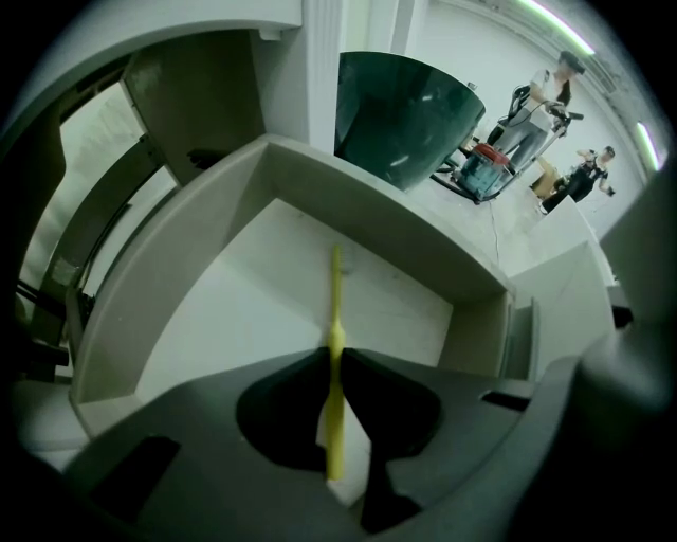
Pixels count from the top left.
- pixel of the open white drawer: column 201, row 249
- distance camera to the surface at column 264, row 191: 0.12m
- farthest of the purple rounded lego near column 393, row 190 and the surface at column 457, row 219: not in view
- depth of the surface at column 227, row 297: 0.11m
